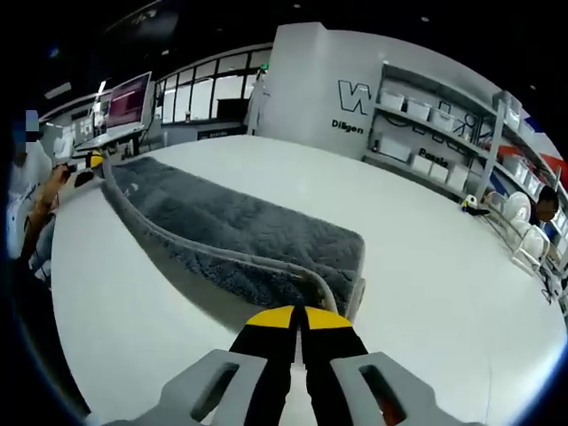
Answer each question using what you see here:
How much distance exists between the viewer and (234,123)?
240.0 cm

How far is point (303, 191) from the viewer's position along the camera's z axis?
1.437 feet

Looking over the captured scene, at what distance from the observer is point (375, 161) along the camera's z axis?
7.264 feet

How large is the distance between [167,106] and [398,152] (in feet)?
21.646

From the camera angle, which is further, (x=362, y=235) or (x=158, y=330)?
(x=362, y=235)

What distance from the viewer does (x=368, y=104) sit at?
2.058m

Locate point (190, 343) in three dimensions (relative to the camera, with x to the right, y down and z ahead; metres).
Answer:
(-0.089, 0.107, 0.119)

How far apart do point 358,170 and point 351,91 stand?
84.72 inches

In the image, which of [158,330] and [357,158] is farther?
[357,158]

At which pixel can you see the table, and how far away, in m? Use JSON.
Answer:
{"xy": [426, 266], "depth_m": 0.256}

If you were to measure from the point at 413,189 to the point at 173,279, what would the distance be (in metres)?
0.865

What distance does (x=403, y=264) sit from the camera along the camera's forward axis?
257mm

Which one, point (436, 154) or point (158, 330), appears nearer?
point (158, 330)

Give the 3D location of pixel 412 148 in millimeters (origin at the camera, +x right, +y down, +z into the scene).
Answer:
(1611, -972, 2026)

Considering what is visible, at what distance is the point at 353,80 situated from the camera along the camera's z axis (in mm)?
1979

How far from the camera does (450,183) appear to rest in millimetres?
1642

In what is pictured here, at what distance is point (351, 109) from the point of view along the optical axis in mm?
2201

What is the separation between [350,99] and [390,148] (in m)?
0.931

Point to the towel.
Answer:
(231, 235)
